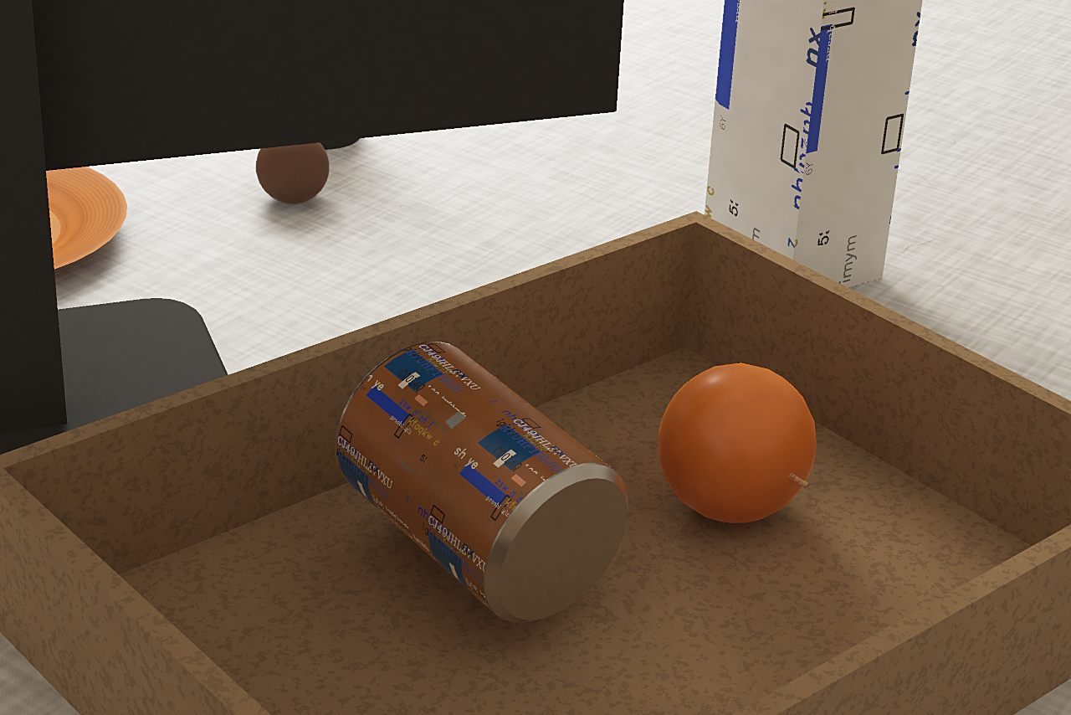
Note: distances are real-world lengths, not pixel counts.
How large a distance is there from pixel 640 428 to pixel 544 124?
37.8cm

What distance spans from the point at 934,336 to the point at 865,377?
0.152ft

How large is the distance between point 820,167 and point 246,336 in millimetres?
314

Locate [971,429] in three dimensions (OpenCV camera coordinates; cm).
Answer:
(19.7, 3.2, 90.9)

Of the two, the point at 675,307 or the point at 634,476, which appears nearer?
the point at 634,476

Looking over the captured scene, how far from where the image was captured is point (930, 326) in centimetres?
108.5

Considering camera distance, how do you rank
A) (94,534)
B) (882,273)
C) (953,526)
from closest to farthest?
(94,534) < (953,526) < (882,273)

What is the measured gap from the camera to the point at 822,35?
1021mm

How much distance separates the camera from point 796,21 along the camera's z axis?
3.389 ft

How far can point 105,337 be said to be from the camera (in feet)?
3.33

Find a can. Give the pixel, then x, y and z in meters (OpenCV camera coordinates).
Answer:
(481, 480), at (-0.021, 0.048, 0.784)

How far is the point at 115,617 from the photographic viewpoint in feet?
2.37

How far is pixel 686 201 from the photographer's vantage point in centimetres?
120.9

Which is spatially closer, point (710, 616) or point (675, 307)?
point (710, 616)

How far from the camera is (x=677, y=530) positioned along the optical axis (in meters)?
0.90

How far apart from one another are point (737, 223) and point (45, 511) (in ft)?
1.57

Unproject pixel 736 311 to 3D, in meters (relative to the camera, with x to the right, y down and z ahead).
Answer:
(0.101, -0.023, 1.008)

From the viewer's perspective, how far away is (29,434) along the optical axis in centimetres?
93.3
